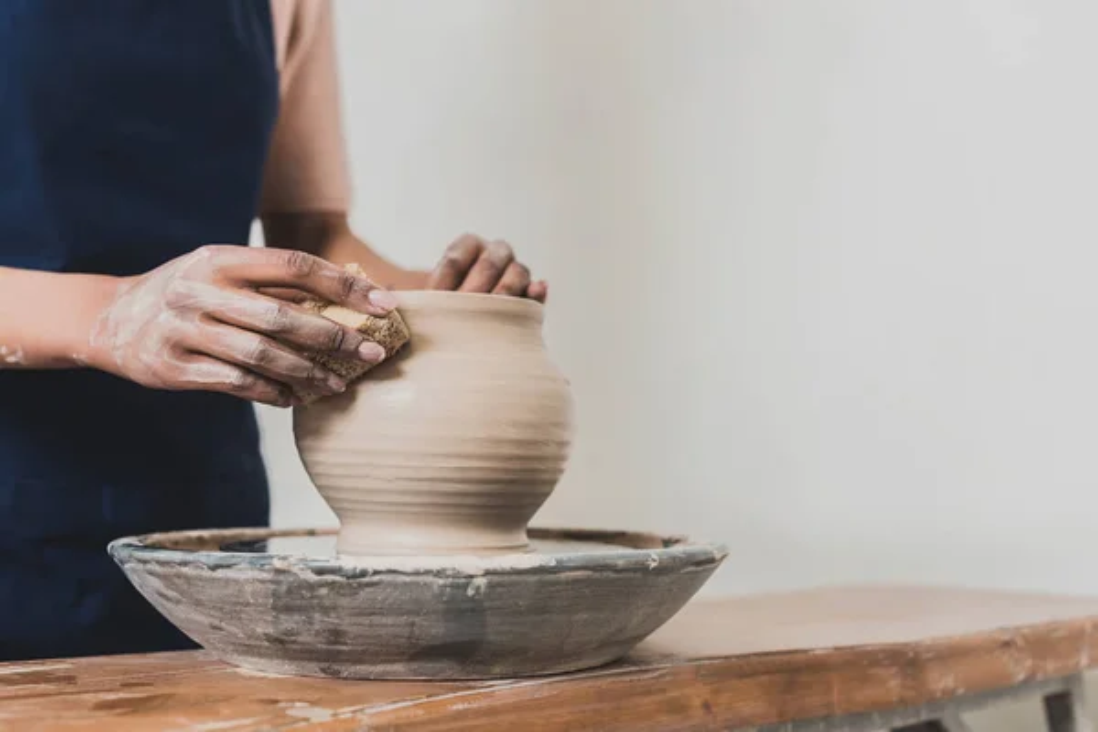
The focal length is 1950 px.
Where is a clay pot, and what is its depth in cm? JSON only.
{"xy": [443, 434], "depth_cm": 112.5}
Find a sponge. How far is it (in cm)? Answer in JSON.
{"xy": [363, 324], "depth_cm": 109.4}
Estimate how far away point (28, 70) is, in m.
1.328
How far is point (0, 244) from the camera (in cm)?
133.1
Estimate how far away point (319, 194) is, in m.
1.632
